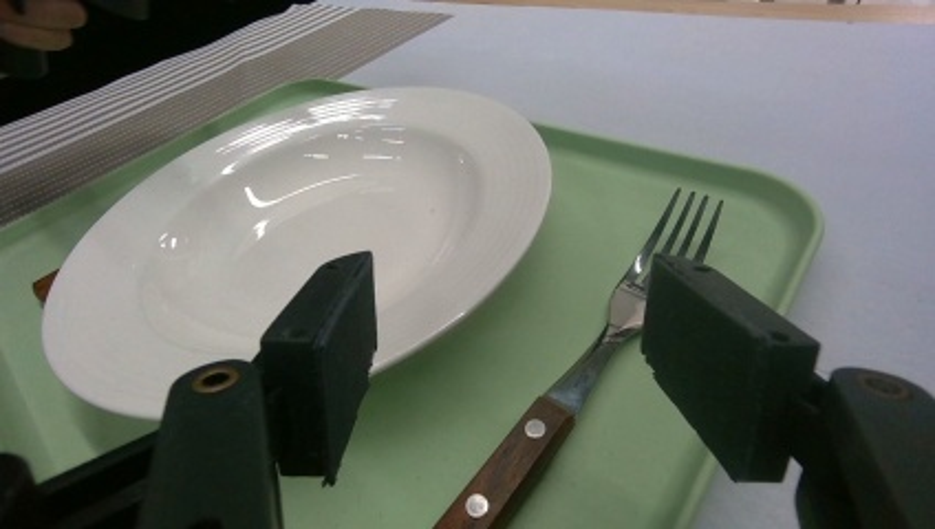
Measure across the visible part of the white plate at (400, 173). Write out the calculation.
Physical span ≈ 20.2 cm
Edge pixels: (50, 298), (548, 192)
Span in pixels = sqrt((548 - 50)^2 + (298 - 192)^2) = 509 px
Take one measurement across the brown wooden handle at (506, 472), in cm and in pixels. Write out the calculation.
Physical span ≈ 1.4 cm
Edge pixels: (490, 459), (529, 491)
Span in pixels = sqrt((529 - 490)^2 + (491 - 459)^2) = 50 px
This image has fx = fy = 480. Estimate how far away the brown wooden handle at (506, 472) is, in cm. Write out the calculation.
Distance from the camera = focal length * physical span / span in pixels = 480 * 1.4 / 50 = 13.4 cm
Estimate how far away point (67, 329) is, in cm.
17.8
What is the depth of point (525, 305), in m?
0.190
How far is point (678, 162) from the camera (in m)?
0.224
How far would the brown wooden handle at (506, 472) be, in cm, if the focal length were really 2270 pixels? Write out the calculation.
Distance from the camera = focal length * physical span / span in pixels = 2270 * 1.4 / 50 = 63.6 cm
